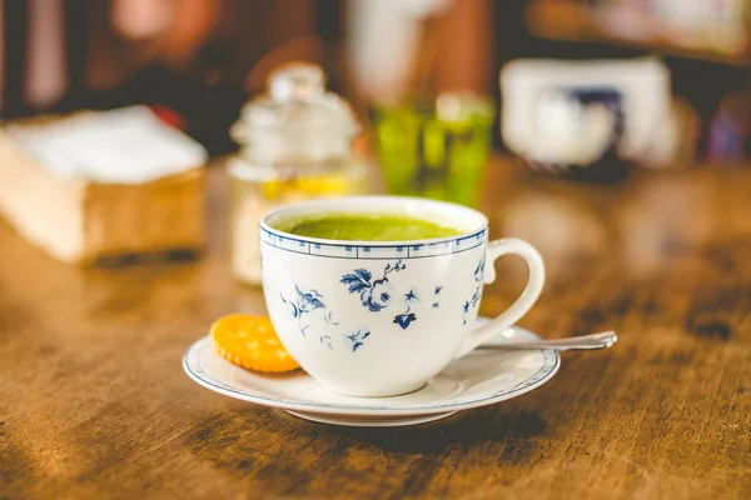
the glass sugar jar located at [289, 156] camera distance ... 30 inches
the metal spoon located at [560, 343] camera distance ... 23 inches
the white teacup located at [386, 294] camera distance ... 21 inches
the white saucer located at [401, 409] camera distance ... 21 inches
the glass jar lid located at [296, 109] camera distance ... 30 inches
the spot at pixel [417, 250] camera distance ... 21 inches
